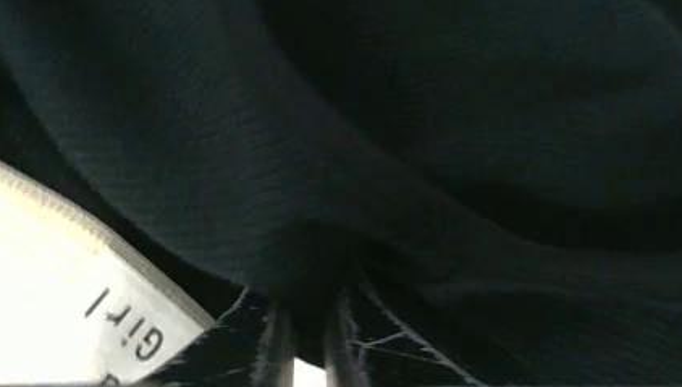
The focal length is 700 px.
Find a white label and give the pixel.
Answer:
(126,332)

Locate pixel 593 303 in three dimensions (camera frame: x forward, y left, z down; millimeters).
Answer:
(143, -51, 22)

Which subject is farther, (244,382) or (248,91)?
(248,91)

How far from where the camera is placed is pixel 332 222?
4.96 inches

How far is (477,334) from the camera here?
14.5 cm

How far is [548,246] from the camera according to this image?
0.459 feet

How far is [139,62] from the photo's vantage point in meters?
0.132

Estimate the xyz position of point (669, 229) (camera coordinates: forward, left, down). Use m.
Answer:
(0.147, -0.068, 0.007)

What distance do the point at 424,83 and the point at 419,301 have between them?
0.045m

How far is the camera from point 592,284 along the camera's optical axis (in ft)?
0.455

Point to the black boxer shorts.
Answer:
(411, 68)

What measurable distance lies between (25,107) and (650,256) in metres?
0.134

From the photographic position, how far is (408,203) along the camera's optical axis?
0.429 ft

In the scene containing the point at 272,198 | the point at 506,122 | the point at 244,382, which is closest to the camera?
the point at 244,382

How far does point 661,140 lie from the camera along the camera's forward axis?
14.3cm

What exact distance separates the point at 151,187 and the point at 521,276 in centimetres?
7.3

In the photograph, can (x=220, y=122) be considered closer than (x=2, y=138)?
Yes

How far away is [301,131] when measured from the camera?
0.124 metres
